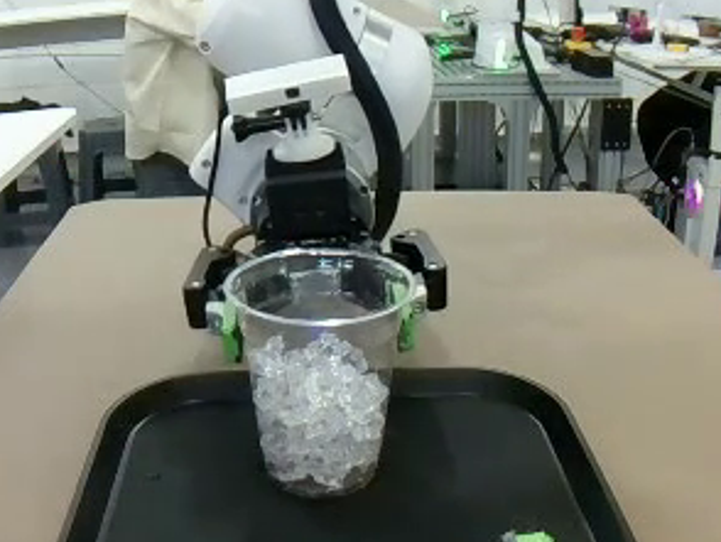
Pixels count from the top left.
The camera is separated from the cup at column 320, row 371 by 0.40 m.
In camera coordinates, the spot at column 523, row 285 has a depth of 0.70 m.
The spot at column 663, row 116 sits 2.93 m from the camera.
In camera coordinates, the spot at column 47, row 202 has a depth of 3.27 m.
The depth of the spot at column 491, row 25 is 2.37 m.
Along the camera's viewing axis, the spot at column 324, row 187 is 0.55 m out.
Seen from the camera, the spot at column 582, row 248 lies at a depth of 0.77 m.
From the look of it, the spot at column 457, row 133 is 2.80 m from the camera.
